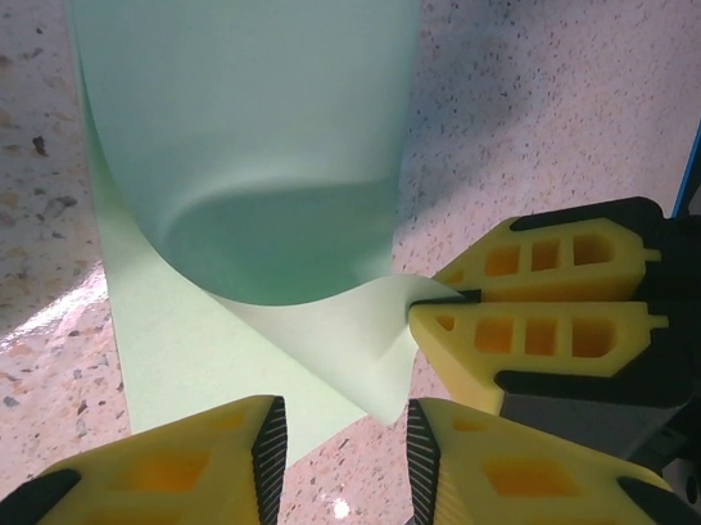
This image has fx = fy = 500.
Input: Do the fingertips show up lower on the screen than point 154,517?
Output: No.
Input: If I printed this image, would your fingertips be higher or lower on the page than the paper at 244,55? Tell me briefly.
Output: In the image, the fingertips appear lower than the paper at 244,55.
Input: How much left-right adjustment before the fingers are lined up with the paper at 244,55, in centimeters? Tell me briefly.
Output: Best guess: 2.4 cm to the left.
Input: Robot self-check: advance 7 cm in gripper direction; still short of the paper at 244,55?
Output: no
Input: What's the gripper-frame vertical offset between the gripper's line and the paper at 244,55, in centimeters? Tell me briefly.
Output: Go 5.7 cm up.
